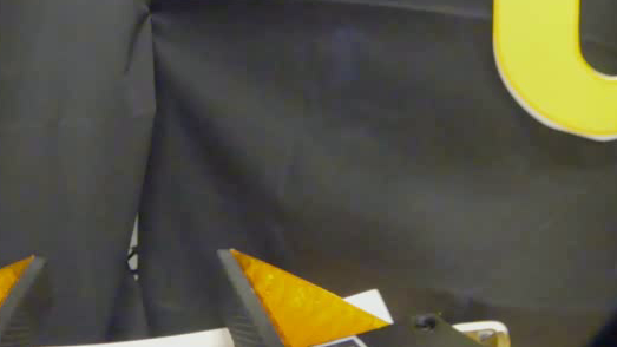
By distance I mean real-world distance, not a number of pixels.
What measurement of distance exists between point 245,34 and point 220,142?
0.207 m

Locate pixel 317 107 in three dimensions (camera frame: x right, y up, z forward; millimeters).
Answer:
(16, 107, 556)

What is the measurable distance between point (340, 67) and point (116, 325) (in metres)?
0.765

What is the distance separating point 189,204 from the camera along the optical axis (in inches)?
28.02

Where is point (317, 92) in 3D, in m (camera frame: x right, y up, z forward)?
(0.017, 0.130, 0.546)

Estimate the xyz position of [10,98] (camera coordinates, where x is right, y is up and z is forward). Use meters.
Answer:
(-0.402, 0.107, 0.384)

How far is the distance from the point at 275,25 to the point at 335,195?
0.308 meters

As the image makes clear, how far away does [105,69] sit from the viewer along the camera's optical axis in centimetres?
49.7

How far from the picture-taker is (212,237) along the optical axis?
0.731m

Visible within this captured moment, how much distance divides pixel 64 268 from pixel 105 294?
141 millimetres

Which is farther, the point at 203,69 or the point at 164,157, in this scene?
the point at 164,157

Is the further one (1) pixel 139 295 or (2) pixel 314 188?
(1) pixel 139 295

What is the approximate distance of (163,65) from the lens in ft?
1.913

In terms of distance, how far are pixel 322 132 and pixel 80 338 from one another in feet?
2.291

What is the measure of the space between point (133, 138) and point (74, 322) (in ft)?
1.554

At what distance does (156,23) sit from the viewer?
0.558 m

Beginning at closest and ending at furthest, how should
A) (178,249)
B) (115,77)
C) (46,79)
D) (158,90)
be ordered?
1. (46,79)
2. (115,77)
3. (158,90)
4. (178,249)

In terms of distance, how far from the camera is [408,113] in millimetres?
508

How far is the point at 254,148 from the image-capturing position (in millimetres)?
609

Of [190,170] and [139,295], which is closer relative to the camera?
[190,170]

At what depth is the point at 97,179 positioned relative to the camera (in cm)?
55.9

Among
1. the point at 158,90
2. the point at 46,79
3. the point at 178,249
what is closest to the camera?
the point at 46,79

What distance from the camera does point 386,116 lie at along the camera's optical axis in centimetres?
52.3
